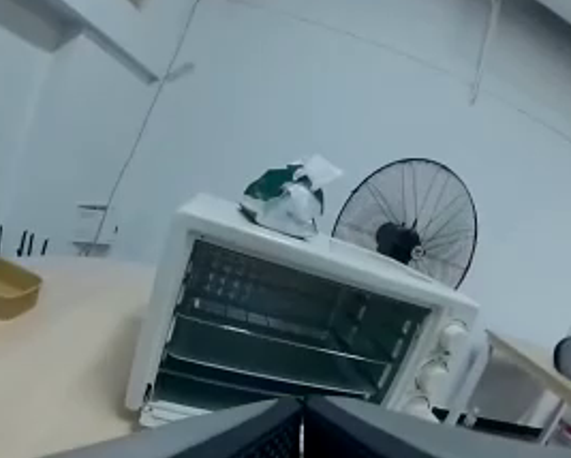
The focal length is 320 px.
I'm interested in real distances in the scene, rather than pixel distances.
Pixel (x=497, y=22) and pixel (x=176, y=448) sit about 2.6m from each other.
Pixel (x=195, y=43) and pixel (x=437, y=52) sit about 1.5m from each other.
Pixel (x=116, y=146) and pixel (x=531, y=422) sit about 3.3m from each other.
